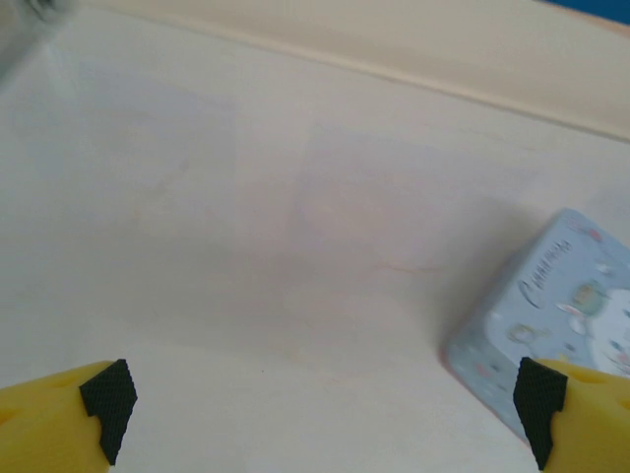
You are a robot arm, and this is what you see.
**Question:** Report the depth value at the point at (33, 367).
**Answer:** 26.7 centimeters.

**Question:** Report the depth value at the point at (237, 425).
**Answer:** 27.2 centimeters.

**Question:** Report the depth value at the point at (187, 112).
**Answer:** 42.5 centimeters.

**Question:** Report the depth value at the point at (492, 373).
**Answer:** 27.7 centimeters.

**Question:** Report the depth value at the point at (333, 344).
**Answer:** 31.6 centimeters.

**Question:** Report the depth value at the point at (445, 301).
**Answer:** 35.8 centimeters.

